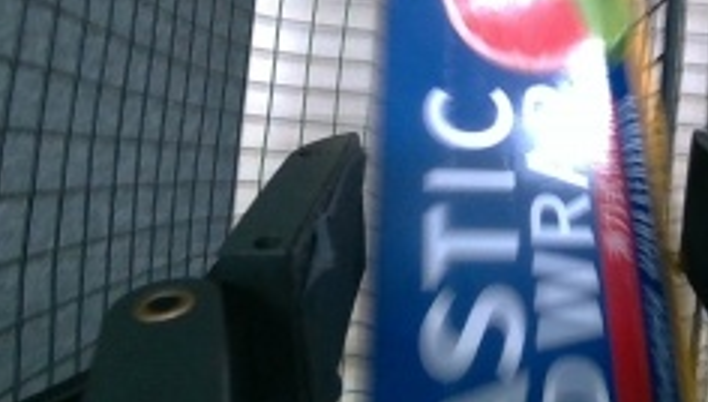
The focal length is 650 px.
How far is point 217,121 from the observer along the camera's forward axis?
10.06 inches

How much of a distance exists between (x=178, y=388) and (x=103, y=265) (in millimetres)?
130

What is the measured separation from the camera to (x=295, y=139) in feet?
0.986

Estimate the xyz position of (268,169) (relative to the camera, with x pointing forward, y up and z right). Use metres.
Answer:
(0.302, 0.015, -0.037)

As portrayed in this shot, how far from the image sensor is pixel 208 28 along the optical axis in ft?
0.768

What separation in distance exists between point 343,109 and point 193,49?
9.0 centimetres

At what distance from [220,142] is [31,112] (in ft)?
0.401

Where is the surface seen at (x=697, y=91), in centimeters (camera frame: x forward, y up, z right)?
(27.6, 5.0, 15.7)

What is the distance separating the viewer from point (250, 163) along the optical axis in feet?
0.987

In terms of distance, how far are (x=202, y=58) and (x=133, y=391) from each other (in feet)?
0.606

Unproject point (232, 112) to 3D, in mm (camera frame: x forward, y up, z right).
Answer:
(274, 37, -48)

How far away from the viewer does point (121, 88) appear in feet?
0.586

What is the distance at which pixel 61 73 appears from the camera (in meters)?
0.149

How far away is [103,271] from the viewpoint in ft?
0.598

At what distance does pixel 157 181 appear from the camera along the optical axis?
208 millimetres

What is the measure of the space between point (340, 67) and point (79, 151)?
0.154 m

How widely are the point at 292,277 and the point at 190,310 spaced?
0.035ft

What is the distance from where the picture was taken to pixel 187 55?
219mm
